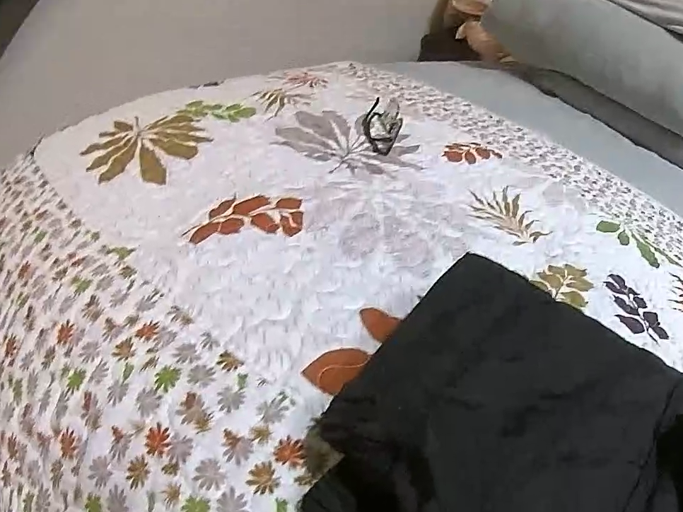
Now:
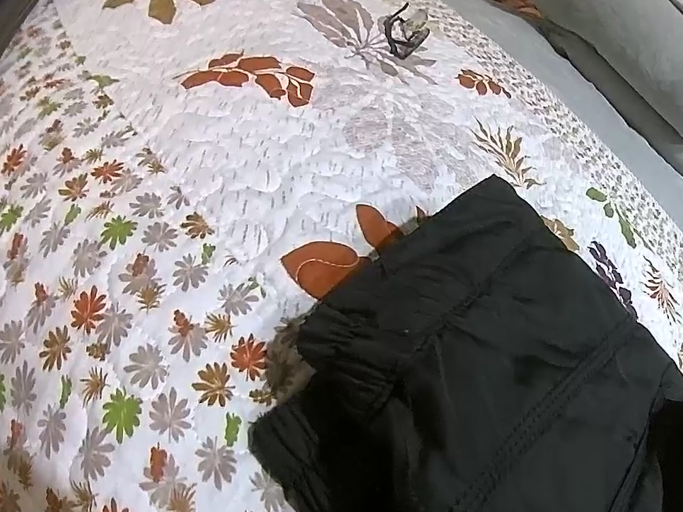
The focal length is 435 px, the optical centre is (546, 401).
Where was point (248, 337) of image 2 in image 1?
[286, 438]
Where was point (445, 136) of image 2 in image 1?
[439, 219]
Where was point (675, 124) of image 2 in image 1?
[678, 130]
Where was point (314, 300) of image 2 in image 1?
[331, 398]
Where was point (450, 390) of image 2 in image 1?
[434, 455]
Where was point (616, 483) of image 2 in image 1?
[616, 506]
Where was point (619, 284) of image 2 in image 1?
[643, 309]
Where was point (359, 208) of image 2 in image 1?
[363, 312]
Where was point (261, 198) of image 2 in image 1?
[276, 326]
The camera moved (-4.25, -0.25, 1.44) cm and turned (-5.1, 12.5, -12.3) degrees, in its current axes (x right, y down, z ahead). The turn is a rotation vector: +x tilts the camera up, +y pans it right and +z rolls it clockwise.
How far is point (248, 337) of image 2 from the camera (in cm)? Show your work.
Match in image 1: (286, 438)
Lens distortion: too large to triangulate
Depth ≈ 11.3 cm
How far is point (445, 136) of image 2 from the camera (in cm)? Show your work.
Match in image 1: (439, 219)
Lens distortion: too large to triangulate
Depth ≈ 27.0 cm
